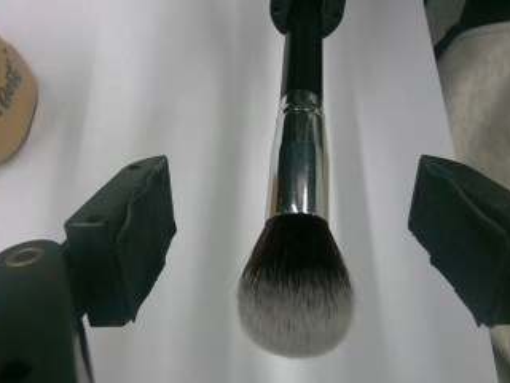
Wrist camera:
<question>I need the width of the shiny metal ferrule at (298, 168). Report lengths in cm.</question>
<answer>I'd say 1.7 centimeters.</answer>
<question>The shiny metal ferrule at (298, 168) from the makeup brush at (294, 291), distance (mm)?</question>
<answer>The distance is about 37 millimeters.</answer>
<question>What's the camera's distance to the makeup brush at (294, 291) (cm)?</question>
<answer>About 8.5 centimeters from the camera.</answer>
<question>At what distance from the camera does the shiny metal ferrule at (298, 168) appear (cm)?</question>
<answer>10.4 centimeters, roughly.</answer>
